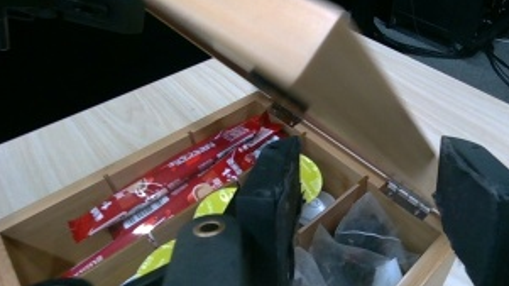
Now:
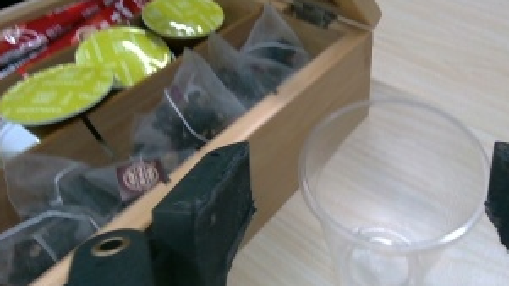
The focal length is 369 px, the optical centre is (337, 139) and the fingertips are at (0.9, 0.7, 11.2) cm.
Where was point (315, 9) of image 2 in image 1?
[408, 194]
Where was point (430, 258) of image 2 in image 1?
out of view
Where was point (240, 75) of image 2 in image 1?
[338, 266]
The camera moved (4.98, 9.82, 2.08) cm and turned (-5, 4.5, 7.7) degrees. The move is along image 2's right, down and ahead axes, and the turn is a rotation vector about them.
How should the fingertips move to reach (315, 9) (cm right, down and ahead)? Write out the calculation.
Match in image 1: (408, 194)
Lens distortion: small
Corrected for the turn = (408, 194) rotated by (5, -4.5, -7.7) degrees = (382, 153)
Disparity in y = 153 − 9 = 144 px
Pixels from centre = 153 − 139 = 14 px
Depth = (focal length × move down − pixels from centre × move ahead) ÷ disparity = (369 × 9.82 − 14 × 2.08) ÷ 144 = (3623.58 − 29.12) ÷ 144 = 3594.46 ÷ 144 = 25.0 cm
Right of the camera = (x − centre x) × depth ÷ focal length = (315 − 337) × 25.0 ÷ 369 = -1.5 cm
Down from the camera = (y − centre y) × depth ÷ focal length = (9 − 139) × 25.0 ÷ 369 = -8.8 cm
Offset = (right, down, depth) − fingertips = (-1.5, -8.8, 25.0) − (0.9, 0.7, 11.2) = (-2.4, -9.5, 13.8) cm
Between the fingers? no
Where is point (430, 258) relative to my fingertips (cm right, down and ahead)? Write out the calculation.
Match in image 1: out of view, so can't triangulate
Depth ≈ 12.5 cm
Right of the camera = (x − centre x) × depth ÷ focal length = (430 − 337) × 12.5 ÷ 369 = 3.2 cm
Down from the camera = (y − centre y) × depth ÷ focal length = (258 − 139) × 12.5 ÷ 369 = 4.0 cm
Offset = (right, down, depth) − fingertips = (3.2, 4.0, 12.5) − (0.9, 0.7, 11.2) = (2.3, 3.3, 1.3) cm
Between the fingers? no
